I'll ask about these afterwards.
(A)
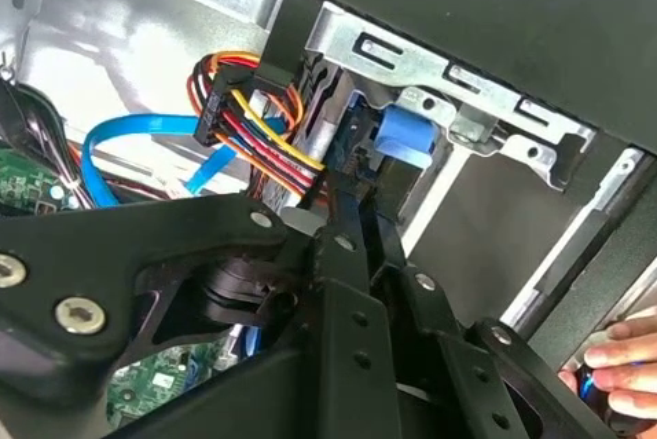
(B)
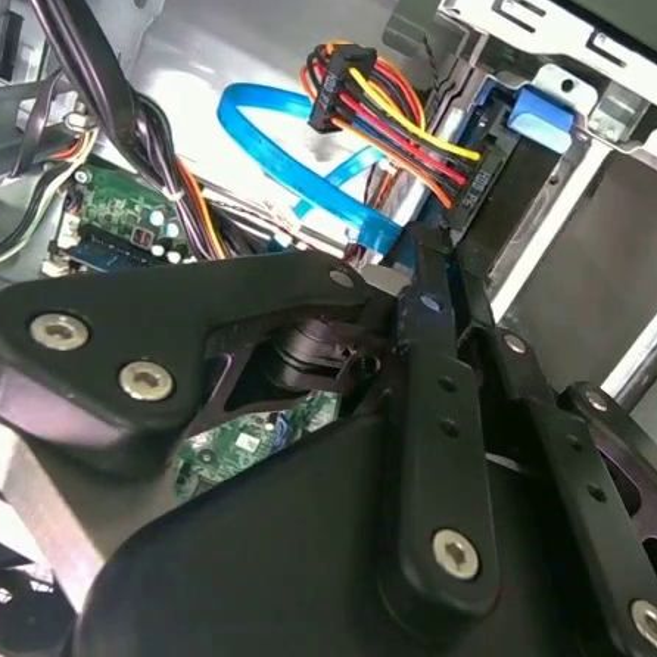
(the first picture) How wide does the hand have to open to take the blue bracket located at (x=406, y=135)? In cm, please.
1.6cm
